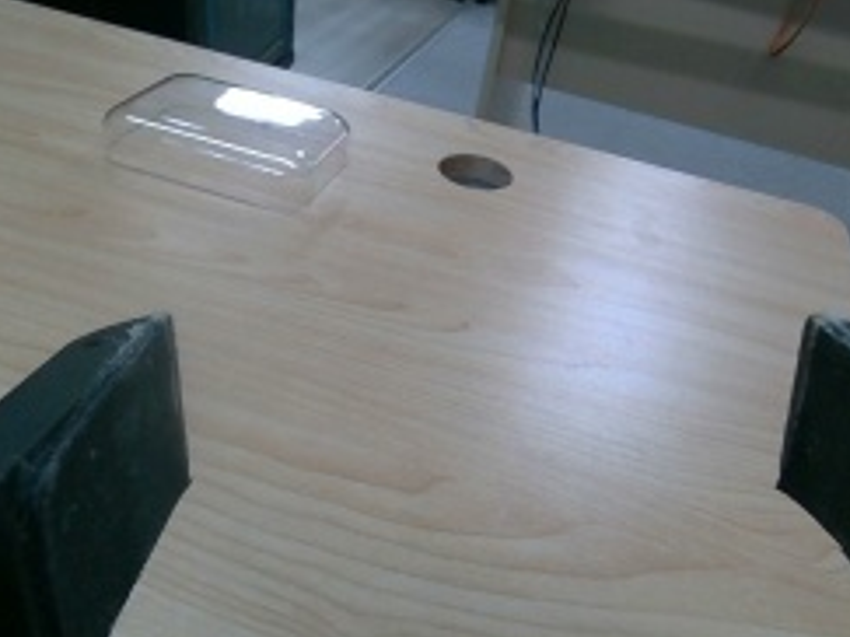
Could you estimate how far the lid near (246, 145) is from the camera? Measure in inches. 16.9 in.
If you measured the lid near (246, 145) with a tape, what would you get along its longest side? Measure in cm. 12.8 cm.
